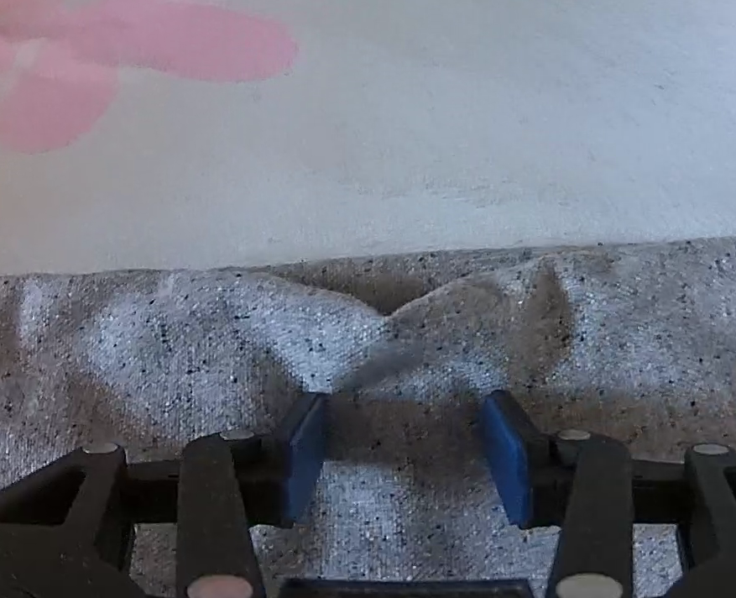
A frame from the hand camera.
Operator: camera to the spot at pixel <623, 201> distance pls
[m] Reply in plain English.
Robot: It's about 0.182 metres away.
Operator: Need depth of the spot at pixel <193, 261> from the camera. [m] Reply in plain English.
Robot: I'd say 0.192 metres.
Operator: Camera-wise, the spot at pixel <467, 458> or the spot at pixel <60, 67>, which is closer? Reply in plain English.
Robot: The spot at pixel <467, 458>.
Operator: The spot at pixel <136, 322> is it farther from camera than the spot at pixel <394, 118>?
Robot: No
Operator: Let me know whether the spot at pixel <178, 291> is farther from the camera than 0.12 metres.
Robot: Yes
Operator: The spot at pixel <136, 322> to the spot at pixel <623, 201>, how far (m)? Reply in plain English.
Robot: Straight line: 0.145 metres.
